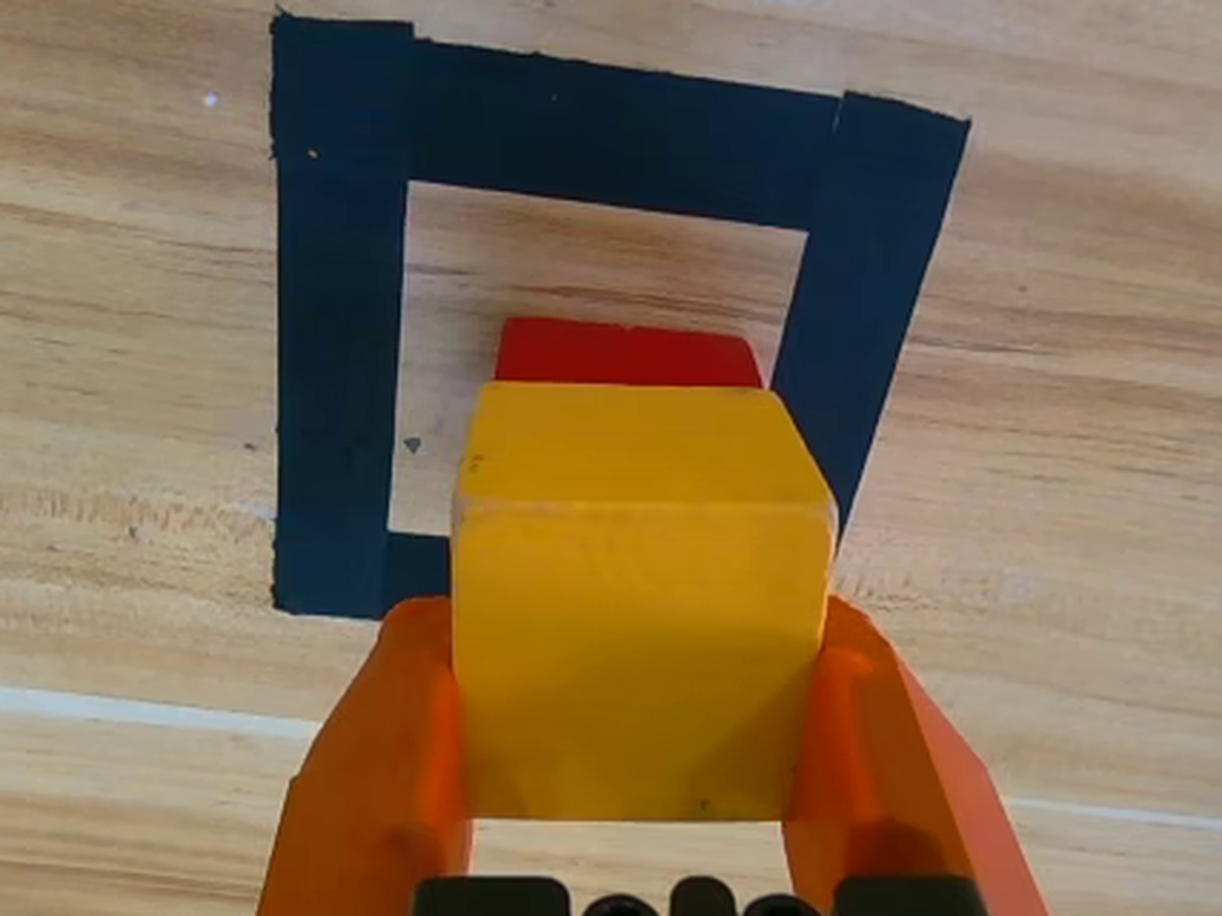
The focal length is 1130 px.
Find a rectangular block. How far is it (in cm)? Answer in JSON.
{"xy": [642, 530], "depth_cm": 11.7}
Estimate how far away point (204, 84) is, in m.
0.163
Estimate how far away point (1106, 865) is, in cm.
24.9
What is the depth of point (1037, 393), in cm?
18.9
